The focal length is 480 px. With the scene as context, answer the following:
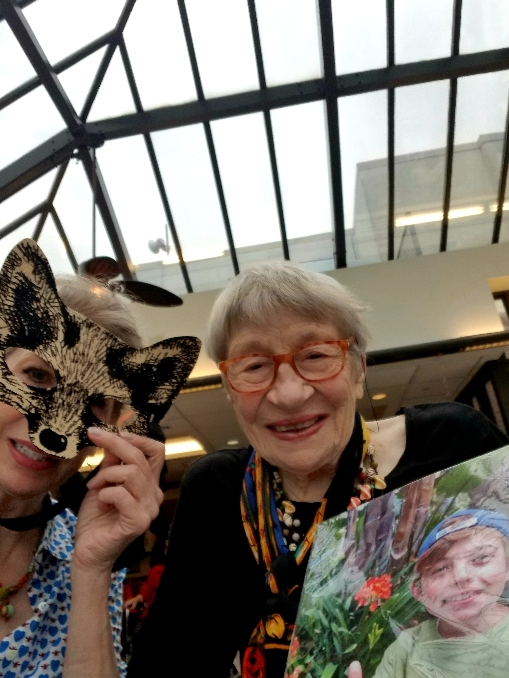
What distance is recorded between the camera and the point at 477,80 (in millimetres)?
5043

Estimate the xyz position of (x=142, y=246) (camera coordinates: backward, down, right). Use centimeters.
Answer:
(-609, -118, -143)

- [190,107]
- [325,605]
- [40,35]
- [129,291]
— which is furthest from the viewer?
[190,107]

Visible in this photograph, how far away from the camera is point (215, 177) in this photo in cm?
556

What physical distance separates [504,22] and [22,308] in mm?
5555

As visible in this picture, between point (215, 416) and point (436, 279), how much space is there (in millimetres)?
3435

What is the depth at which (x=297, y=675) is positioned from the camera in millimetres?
462

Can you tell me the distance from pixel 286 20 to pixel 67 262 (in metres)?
3.85

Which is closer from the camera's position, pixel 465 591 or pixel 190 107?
pixel 465 591

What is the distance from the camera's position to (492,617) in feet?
1.23

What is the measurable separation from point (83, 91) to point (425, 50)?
3.48 meters

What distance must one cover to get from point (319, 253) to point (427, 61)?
239 centimetres

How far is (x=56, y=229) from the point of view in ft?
19.5

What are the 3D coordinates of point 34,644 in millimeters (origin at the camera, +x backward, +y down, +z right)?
(-932, 598, -430)

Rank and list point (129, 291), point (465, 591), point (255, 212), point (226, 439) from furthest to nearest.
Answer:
point (226, 439), point (255, 212), point (129, 291), point (465, 591)

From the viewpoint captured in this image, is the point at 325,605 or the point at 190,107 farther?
the point at 190,107

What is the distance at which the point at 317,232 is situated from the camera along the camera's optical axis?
608 cm

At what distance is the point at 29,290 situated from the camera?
2.74 ft

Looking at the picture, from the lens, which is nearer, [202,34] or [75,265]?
[202,34]

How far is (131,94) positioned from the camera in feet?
16.3

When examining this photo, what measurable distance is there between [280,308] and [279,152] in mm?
5003

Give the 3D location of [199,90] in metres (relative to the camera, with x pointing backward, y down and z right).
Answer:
(-4.96, -2.59, -0.57)

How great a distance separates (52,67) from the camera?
423 cm
